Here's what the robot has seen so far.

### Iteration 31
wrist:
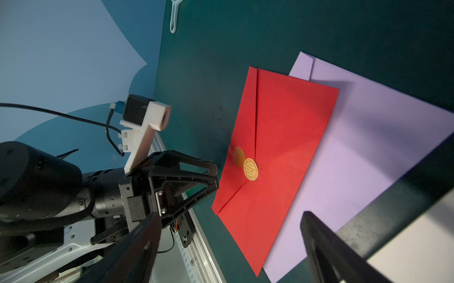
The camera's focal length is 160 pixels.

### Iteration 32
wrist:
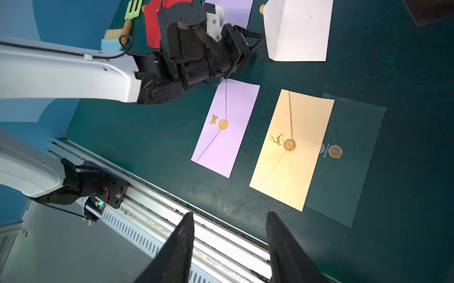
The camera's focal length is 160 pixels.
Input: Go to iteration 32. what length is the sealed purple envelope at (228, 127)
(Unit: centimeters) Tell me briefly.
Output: Estimated 22.1 centimetres.
